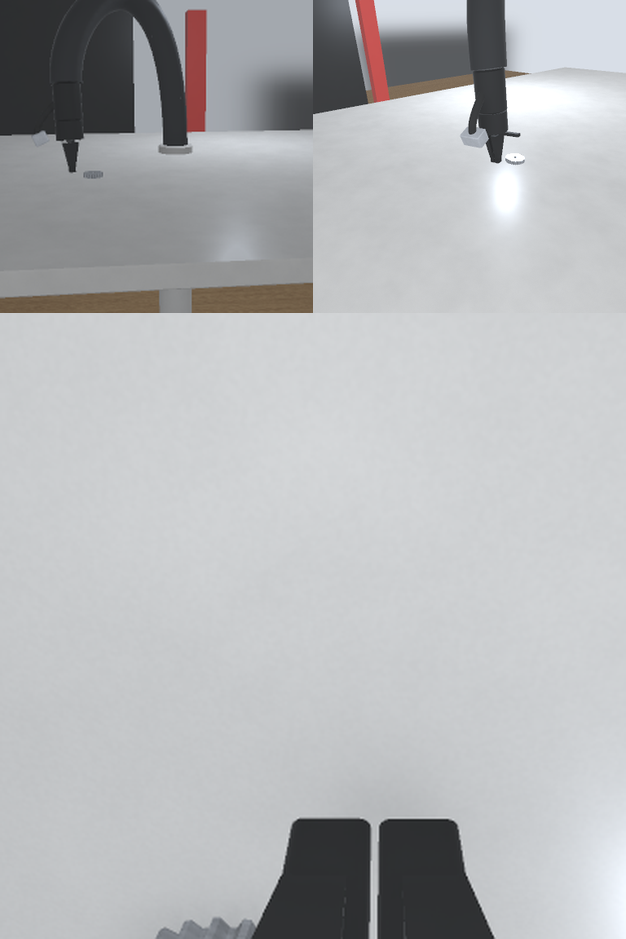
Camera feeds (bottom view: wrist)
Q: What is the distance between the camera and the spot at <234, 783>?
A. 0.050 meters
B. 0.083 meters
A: B. 0.083 meters
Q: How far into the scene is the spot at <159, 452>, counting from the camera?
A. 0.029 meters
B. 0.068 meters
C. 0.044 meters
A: B. 0.068 meters
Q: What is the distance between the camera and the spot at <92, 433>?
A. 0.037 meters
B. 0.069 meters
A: B. 0.069 meters
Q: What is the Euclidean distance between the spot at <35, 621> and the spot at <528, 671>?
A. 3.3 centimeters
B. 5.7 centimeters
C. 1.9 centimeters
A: B. 5.7 centimeters
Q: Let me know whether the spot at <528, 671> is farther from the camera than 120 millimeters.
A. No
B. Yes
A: A. No
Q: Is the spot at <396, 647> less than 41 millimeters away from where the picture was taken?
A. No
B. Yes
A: A. No
